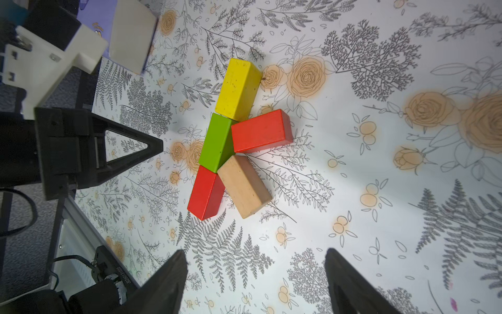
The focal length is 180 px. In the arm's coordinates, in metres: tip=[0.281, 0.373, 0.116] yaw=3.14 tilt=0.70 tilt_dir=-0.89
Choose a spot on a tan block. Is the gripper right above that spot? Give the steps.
Tan block: at (248, 192)
Going straight down, the gripper lands at: (300, 215)
Gap right in the picture ≈ -0.046 m
Gap up in the picture ≈ 0.022 m
Picture right, in the arm's axes = (cos(yaw), sin(yaw)) = (cos(3.14), sin(3.14)) = (-1.000, 0.002)
Picture up, in the arm's axes = (-sin(yaw), cos(yaw)) = (-0.002, -1.000)
Move = gap right × picture right + gap up × picture up = -0.046 × (-1.000, 0.002) + 0.022 × (-0.002, -1.000) = (0.046, -0.022) m
New position = tip + move = (0.281, 0.373) + (0.046, -0.022) = (0.327, 0.351) m
Distance to move = √(0.046² + (-0.022)²) = 0.051 m
Lined up (within 0.02 m)? 0.051 ≥ 0.02, so no
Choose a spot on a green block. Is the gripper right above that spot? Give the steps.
Green block: at (217, 152)
Going straight down, the gripper lands at: (300, 215)
Gap right in the picture ≈ -0.087 m
Gap up in the picture ≈ 0.063 m
Picture right, in the arm's axes = (cos(yaw), sin(yaw)) = (cos(3.14), sin(3.14)) = (-1.000, 0.002)
Picture up, in the arm's axes = (-sin(yaw), cos(yaw)) = (-0.002, -1.000)
Move = gap right × picture right + gap up × picture up = -0.087 × (-1.000, 0.002) + 0.063 × (-0.002, -1.000) = (0.087, -0.063) m
New position = tip + move = (0.281, 0.373) + (0.087, -0.063) = (0.368, 0.310) m
Distance to move = √(0.087² + (-0.063)²) = 0.107 m
Lined up (within 0.02 m)? 0.107 ≥ 0.02, so no
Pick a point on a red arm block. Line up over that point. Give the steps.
Red arm block: at (263, 132)
Going straight down, the gripper lands at: (300, 215)
Gap right in the picture ≈ -0.028 m
Gap up in the picture ≈ 0.079 m
Picture right, in the arm's axes = (cos(yaw), sin(yaw)) = (cos(3.14), sin(3.14)) = (-1.000, 0.002)
Picture up, in the arm's axes = (-sin(yaw), cos(yaw)) = (-0.002, -1.000)
Move = gap right × picture right + gap up × picture up = -0.028 × (-1.000, 0.002) + 0.079 × (-0.002, -1.000) = (0.028, -0.079) m
New position = tip + move = (0.281, 0.373) + (0.028, -0.079) = (0.309, 0.294) m
Distance to move = √(0.028² + (-0.079)²) = 0.084 m
Already lined up (within 0.02 m)? 0.084 ≥ 0.02, so no
